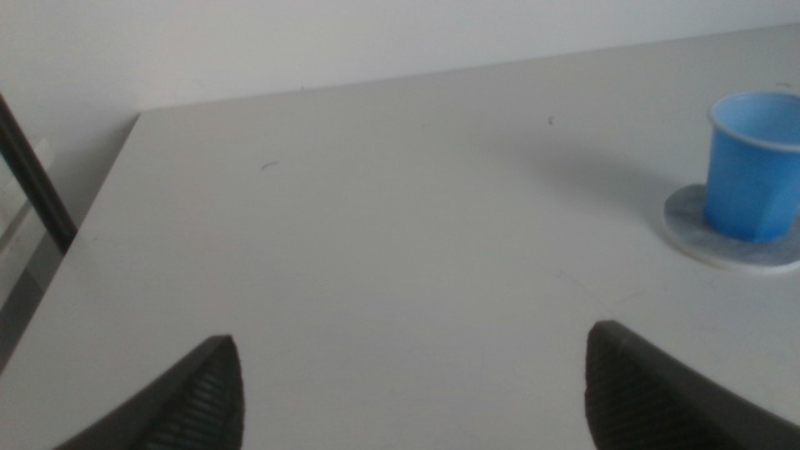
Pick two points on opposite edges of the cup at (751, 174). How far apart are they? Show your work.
Actual size ≈ 9.4 cm
Opposite edges: (751, 93), (751, 241)
Size in the image = 241 - 93 = 148 px
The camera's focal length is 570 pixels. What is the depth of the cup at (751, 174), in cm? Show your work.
Distance from the camera = focal length × actual size / size in the image = 570 × 9.4 / 148 = 36.2 cm
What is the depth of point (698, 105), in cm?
53.7
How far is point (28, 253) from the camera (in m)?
0.520
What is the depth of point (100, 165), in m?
0.657
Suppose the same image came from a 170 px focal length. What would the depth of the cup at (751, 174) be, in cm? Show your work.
Distance from the camera = focal length × actual size / size in the image = 170 × 9.4 / 148 = 10.8 cm
